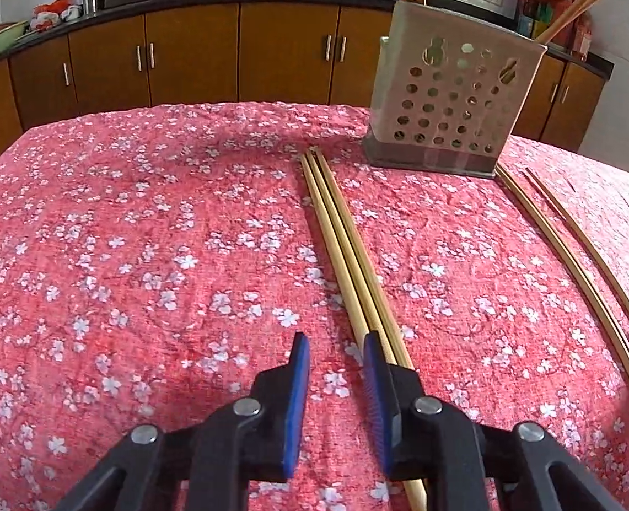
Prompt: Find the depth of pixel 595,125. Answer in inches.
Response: 53.8

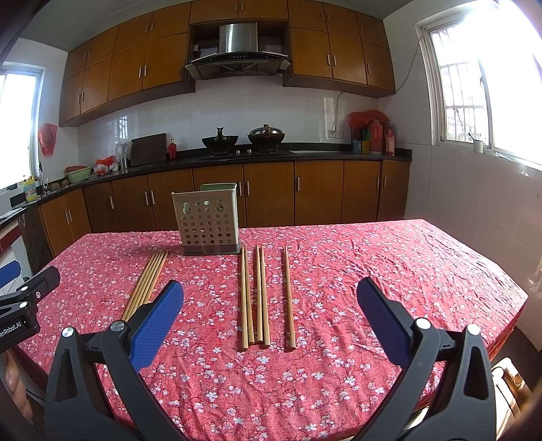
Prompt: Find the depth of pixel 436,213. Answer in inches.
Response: 54.2

